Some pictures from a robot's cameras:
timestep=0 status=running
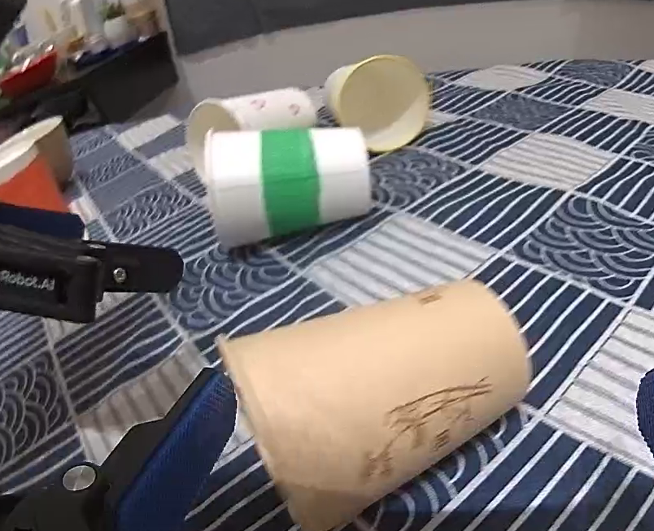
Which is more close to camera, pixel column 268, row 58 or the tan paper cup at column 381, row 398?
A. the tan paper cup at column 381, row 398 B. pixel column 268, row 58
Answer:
A
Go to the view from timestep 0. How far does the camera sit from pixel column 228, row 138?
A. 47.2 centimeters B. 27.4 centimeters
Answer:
B
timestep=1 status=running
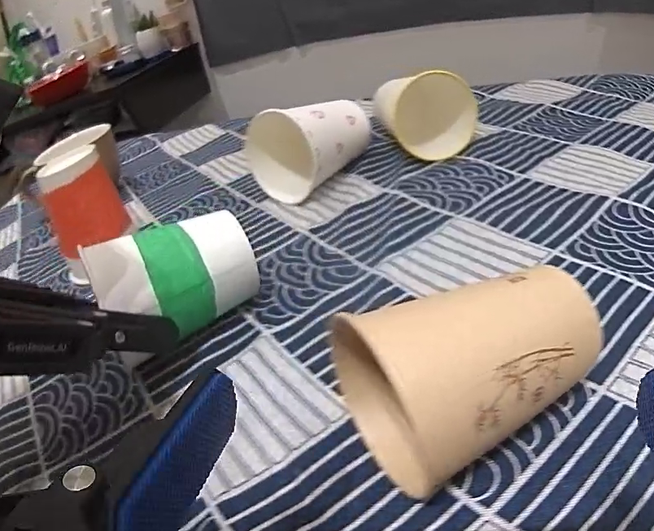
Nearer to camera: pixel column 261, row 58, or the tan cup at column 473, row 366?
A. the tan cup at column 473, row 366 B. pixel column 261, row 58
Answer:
A
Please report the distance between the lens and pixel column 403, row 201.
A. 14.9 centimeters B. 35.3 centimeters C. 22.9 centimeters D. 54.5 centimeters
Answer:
B
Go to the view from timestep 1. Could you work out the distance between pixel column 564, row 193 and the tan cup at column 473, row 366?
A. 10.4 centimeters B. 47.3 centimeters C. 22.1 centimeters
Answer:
C
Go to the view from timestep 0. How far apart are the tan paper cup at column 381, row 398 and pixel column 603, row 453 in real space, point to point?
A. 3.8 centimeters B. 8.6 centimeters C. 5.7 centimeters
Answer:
B
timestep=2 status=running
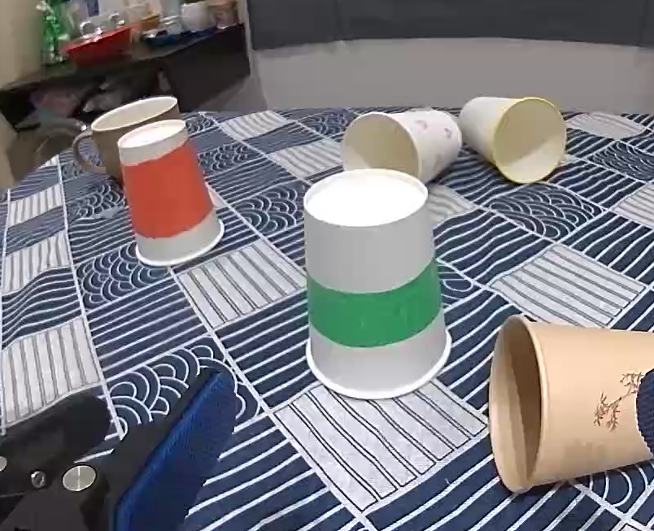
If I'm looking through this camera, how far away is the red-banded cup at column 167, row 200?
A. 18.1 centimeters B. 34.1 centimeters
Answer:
B
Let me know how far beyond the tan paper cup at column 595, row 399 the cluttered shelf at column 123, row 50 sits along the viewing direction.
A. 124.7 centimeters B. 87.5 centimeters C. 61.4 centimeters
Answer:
B
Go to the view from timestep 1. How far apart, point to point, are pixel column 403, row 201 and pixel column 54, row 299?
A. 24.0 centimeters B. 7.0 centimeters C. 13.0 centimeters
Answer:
A
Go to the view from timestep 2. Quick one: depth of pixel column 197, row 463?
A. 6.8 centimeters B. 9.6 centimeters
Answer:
B
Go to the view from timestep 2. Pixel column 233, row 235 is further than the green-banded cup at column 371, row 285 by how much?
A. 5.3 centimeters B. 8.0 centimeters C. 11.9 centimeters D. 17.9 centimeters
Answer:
D
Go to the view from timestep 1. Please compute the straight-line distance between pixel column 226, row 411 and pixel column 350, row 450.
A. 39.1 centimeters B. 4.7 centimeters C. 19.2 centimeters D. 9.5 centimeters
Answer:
D
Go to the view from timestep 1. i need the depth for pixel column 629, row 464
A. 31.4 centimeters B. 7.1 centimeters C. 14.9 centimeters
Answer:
C
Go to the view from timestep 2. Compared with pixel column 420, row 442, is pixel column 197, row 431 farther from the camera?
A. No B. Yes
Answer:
A
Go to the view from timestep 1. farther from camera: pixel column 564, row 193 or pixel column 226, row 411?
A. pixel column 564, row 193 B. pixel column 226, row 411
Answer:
A
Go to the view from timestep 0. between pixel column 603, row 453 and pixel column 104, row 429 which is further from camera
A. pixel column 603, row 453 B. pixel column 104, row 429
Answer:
B
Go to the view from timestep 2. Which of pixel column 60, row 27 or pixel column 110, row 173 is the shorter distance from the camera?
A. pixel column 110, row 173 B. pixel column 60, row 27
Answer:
A
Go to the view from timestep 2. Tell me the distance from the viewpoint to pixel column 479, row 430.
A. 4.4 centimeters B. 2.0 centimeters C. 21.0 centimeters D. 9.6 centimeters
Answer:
C
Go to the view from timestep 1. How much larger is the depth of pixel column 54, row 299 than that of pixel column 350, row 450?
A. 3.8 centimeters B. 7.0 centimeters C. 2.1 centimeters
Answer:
A
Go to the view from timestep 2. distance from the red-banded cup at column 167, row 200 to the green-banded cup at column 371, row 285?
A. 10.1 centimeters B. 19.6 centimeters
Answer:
B
